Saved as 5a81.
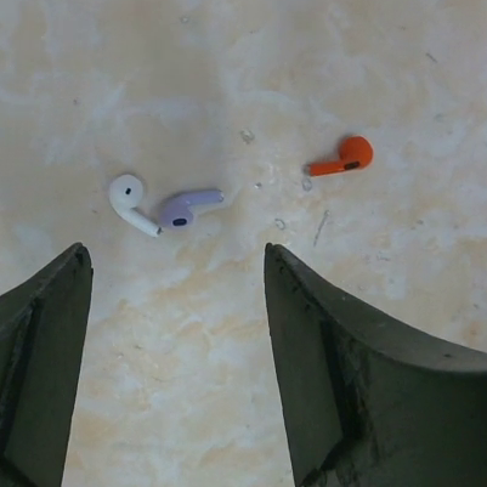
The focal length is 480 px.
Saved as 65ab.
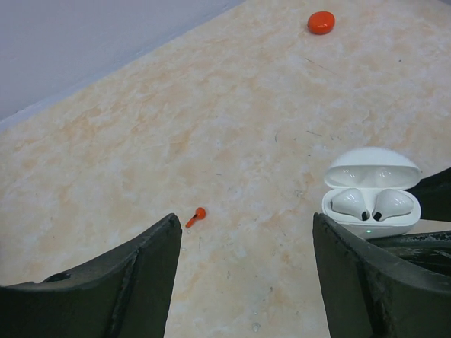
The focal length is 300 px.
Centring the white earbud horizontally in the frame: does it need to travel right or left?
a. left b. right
a
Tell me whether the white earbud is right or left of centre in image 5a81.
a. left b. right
a
